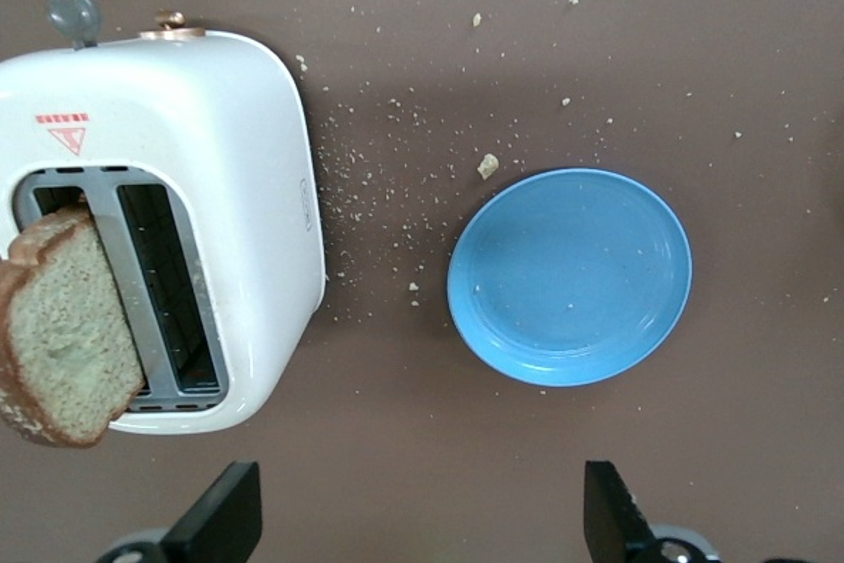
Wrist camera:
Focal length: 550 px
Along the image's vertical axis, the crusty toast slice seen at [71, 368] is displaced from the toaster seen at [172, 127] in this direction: down.
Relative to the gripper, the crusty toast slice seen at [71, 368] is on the left.
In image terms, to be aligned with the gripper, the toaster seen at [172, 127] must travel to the right.
